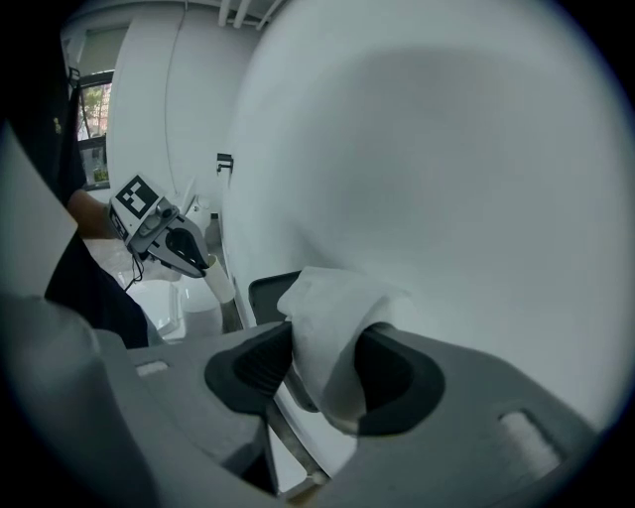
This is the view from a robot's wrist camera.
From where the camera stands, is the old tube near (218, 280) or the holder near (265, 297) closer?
Closer: the holder
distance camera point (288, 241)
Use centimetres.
I'd say 29.5 cm.
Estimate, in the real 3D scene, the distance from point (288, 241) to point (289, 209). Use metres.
Estimated: 0.063 m.
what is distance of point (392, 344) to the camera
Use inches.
Its depth is about 2.8 in.
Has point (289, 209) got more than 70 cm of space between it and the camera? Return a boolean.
false
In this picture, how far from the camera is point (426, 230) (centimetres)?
Its depth is about 11.5 cm.
